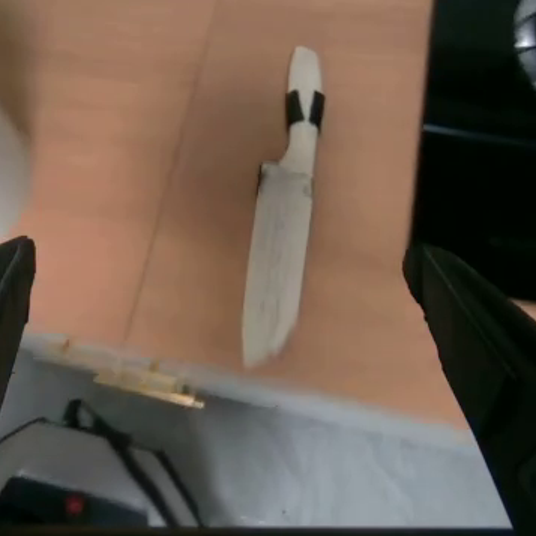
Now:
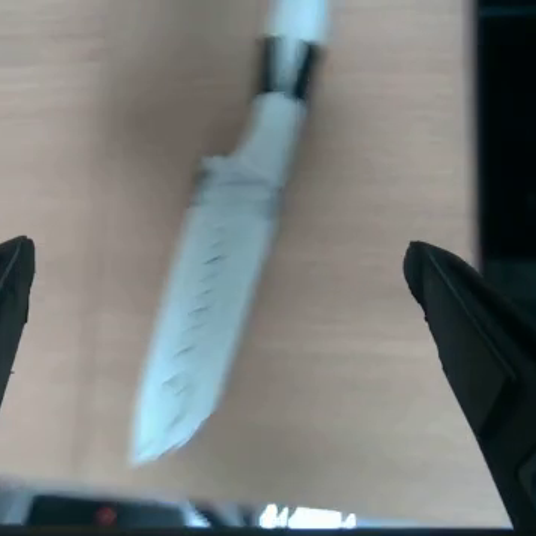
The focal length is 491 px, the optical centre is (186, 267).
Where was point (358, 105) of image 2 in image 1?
[349, 140]
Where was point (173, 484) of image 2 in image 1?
[194, 355]
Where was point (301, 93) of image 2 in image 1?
[317, 123]
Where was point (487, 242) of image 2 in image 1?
[419, 231]
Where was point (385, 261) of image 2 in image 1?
[354, 234]
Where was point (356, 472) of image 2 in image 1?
[318, 360]
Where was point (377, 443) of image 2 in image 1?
[334, 344]
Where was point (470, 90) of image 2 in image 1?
[419, 142]
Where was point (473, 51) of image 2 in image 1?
[424, 121]
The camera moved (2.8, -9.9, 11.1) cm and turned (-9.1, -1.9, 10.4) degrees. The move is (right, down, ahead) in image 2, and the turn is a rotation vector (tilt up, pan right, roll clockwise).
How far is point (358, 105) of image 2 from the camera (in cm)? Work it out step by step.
Match in image 1: (349, 140)
Lens distortion: small
With the camera's turn undone = (349, 140) rotated by (9.1, 1.9, -10.4) degrees = (343, 19)
Disparity in y = 19 - 105 = -86 px
Pixels from centre = 19 - 267 = -248 px
Depth = (focal length · move down - pixels from centre · move ahead) / disparity = (491 · (-9.9) - (-248) · 11.1) / (-86) = (-4860.9 - (-2752.8)) / (-86) = -2108.1 / (-86) = 24.5 cm
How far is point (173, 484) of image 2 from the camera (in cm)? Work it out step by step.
Match in image 1: (194, 355)
Lens distortion: small
With the camera's turn undone = (194, 355) rotated by (9.1, 1.9, -10.4) degrees = (219, 272)
Disparity in y = 272 - 484 = -212 px
Pixels from centre = 272 - 267 = 5 px
Depth = (focal length · move down - pixels from centre · move ahead) / disparity = (491 · (-9.9) - 5 · 11.1) / (-212) = (-4860.9 - 55.5) / (-212) = -4916.4 / (-212) = 23.2 cm
